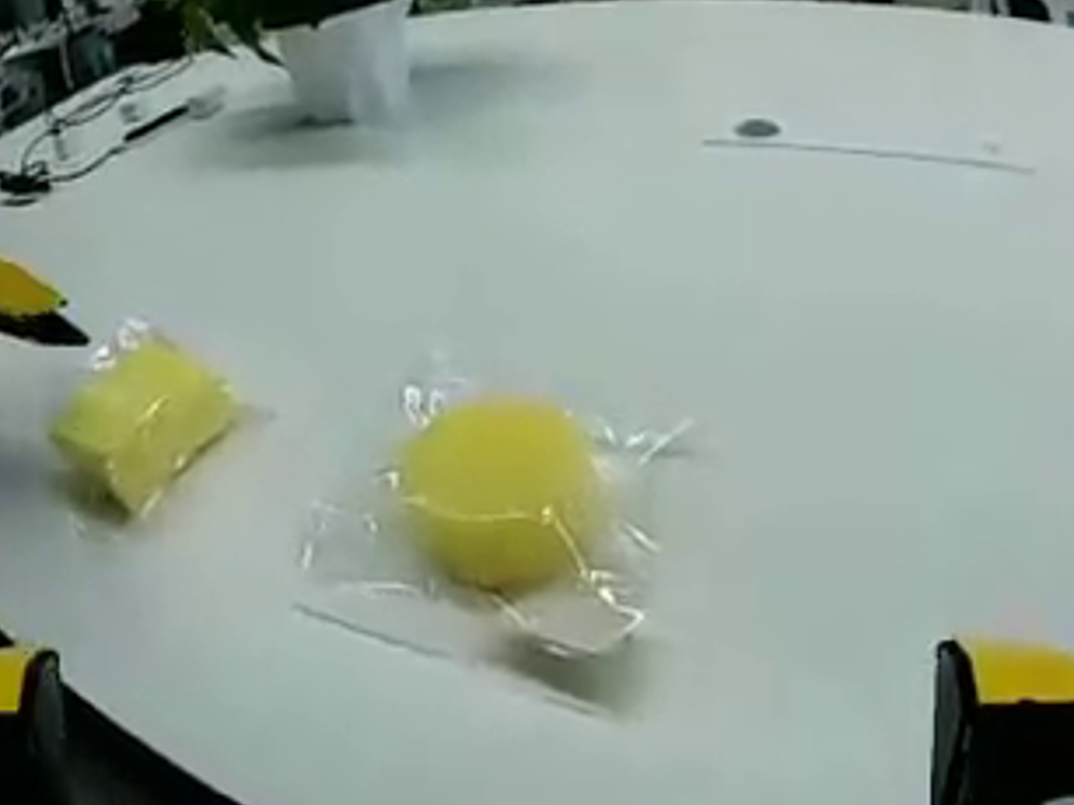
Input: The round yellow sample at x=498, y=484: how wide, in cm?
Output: 7.3
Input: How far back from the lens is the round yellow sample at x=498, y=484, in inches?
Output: 10.9
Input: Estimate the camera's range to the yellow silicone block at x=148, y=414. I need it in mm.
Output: 353
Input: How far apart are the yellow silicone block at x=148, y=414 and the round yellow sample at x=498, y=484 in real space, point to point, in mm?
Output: 199
